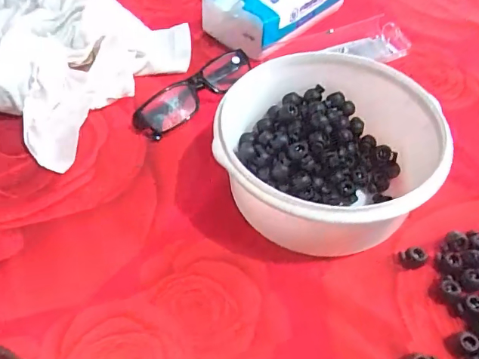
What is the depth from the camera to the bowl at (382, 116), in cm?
34.3
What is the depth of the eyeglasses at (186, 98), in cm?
42.5
